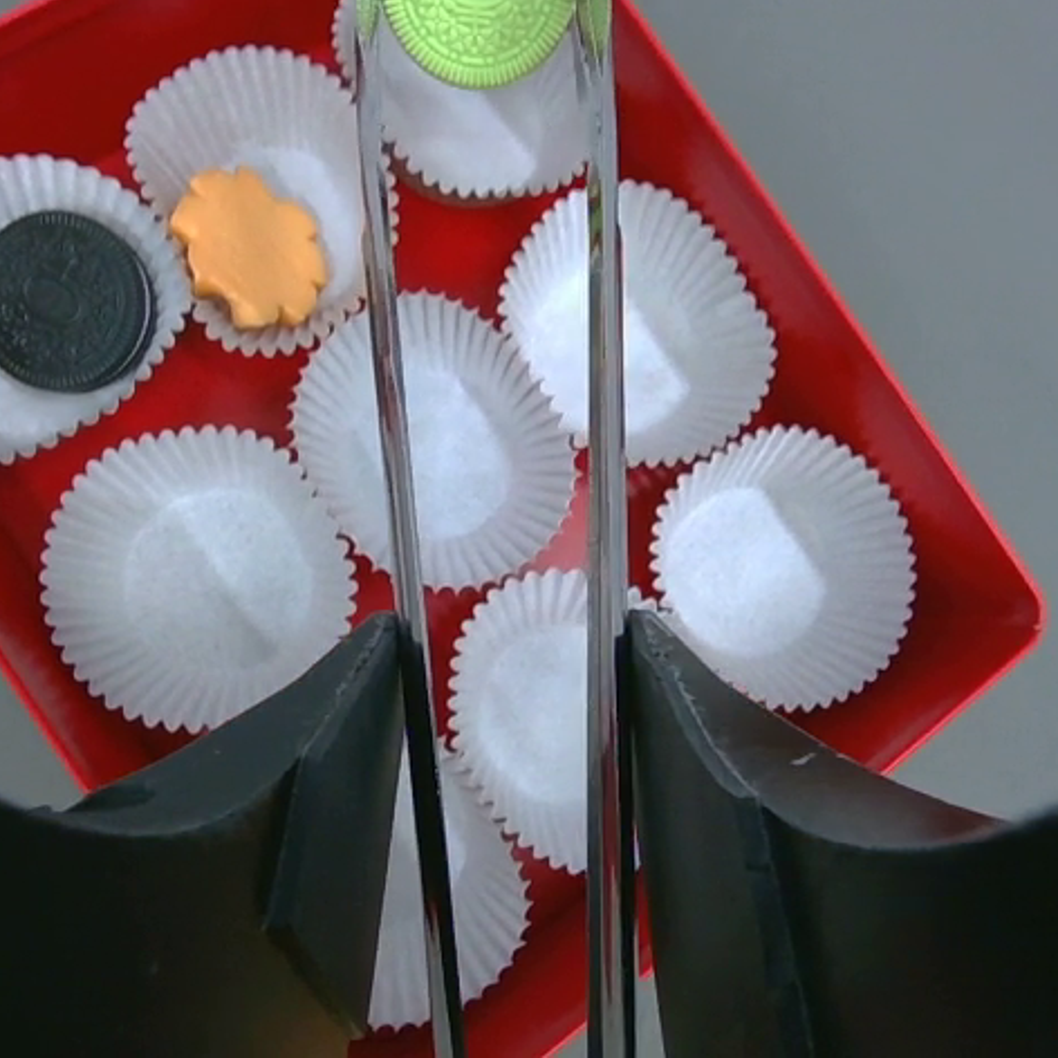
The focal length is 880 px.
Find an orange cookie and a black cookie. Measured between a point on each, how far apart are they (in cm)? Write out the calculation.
Orange cookie: pixel (252, 245), depth ~ 23.2 cm
Black cookie: pixel (61, 297), depth ~ 22.4 cm
Offset in the image plane ~ 5.0 cm
Depth offset = 23.2 - 22.4 = 0.8 cm
Total distance = sqrt(offset in the image plane**2 + depth offset**2) = sqrt(5.0**2 + 0.8**2) = 5.1 cm
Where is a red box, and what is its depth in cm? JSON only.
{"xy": [944, 523], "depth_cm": 22.1}
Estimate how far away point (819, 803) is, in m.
0.07
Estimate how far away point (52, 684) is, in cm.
19.0
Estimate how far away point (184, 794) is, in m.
0.07
